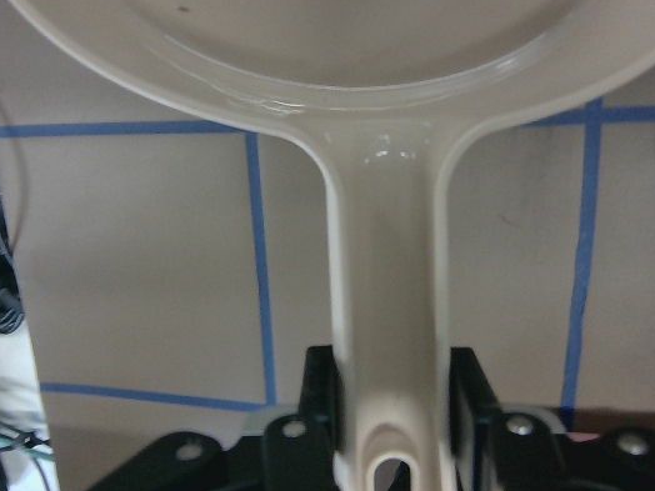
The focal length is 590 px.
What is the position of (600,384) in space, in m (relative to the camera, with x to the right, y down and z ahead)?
(0.200, 0.102, 0.422)

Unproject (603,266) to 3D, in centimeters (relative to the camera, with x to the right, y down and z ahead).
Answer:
(19.0, 1.5, 39.7)

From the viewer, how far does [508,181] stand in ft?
1.307

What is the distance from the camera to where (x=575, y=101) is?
0.142 meters

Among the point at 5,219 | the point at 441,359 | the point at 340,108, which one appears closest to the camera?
the point at 441,359

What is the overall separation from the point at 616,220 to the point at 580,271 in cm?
4.3

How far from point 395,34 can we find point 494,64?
3.4 cm

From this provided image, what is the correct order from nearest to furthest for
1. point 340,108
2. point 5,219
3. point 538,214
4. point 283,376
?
point 340,108 → point 538,214 → point 283,376 → point 5,219

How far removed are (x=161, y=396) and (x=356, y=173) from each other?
1.477 ft

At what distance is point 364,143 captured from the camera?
5.76 inches

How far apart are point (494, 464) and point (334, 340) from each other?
0.189 ft

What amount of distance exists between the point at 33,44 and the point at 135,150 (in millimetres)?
116

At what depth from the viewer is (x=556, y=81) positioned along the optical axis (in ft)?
0.507

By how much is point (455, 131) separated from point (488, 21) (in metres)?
0.067

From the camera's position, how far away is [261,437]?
0.356 ft

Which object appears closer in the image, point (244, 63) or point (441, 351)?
point (441, 351)

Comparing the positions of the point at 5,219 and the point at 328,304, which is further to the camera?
the point at 5,219

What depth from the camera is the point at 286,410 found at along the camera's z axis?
12.2 cm

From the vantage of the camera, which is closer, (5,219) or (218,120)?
(218,120)

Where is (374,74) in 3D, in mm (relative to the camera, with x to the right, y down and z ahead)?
(15, -57, 191)

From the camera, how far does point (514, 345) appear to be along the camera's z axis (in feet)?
1.415

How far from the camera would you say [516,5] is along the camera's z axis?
0.186 metres

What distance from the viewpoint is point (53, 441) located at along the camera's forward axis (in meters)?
0.591
